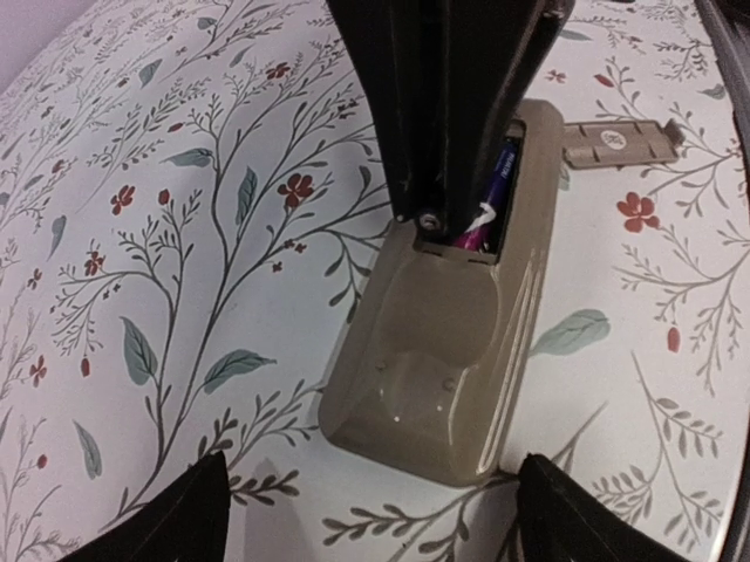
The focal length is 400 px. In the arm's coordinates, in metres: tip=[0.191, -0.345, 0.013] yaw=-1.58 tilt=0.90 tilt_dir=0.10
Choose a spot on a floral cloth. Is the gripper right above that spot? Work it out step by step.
Floral cloth: at (196, 213)
Going straight down, the gripper lands at: (379, 476)
Offset right in the image ≈ -0.076 m
Offset up in the image ≈ 0.097 m
Image right, in the arm's axes = (cos(yaw), sin(yaw)) = (cos(-1.58), sin(-1.58)) = (-0.009, -1.000)
Image up, in the arm's axes = (-sin(yaw), cos(yaw)) = (1.000, -0.009)
Move = offset right · image right + offset up · image up = -0.076 · (-0.009, -1.000) + 0.097 · (1.000, -0.009) = (0.098, 0.075) m
Goal = tip + move = (0.191, -0.345) + (0.098, 0.075) = (0.289, -0.270) m
Distance to move = √(0.098² + 0.075²) = 0.123 m
Lined up (within 0.02 m)? 0.123 ≥ 0.02, so no
